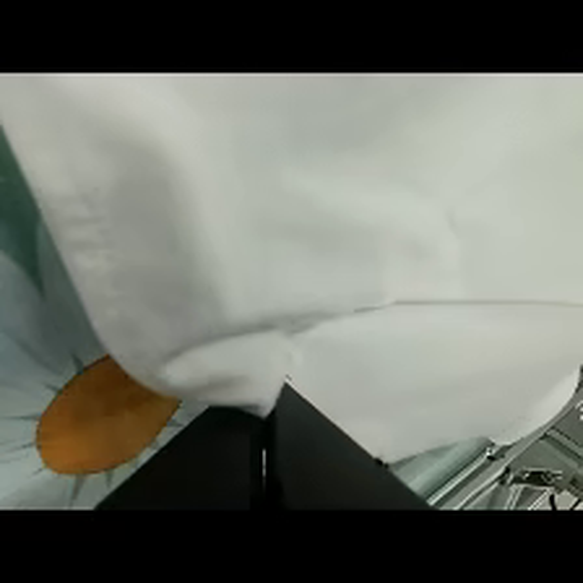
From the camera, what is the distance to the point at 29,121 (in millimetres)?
106

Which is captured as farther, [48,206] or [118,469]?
[118,469]

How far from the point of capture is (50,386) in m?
0.14

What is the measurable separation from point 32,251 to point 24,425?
0.04 m

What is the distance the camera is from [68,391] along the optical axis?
0.14m

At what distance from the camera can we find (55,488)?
0.499 feet

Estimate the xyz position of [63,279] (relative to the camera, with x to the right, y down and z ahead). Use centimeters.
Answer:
(-4.1, -0.4, 12.5)

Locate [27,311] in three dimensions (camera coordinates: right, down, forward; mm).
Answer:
(-48, 2, 123)

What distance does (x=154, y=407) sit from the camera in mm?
160

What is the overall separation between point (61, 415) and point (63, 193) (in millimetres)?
53

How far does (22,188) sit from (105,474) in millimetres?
82

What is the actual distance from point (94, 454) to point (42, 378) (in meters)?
0.03

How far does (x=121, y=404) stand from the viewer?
0.15 metres

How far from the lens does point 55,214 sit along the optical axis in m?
0.12

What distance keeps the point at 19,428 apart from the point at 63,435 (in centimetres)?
1.2

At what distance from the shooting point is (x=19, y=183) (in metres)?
0.11

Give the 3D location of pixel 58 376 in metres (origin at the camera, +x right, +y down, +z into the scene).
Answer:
(-0.046, 0.016, 0.136)

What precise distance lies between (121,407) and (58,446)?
17mm

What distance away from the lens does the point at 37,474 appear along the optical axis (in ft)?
0.48
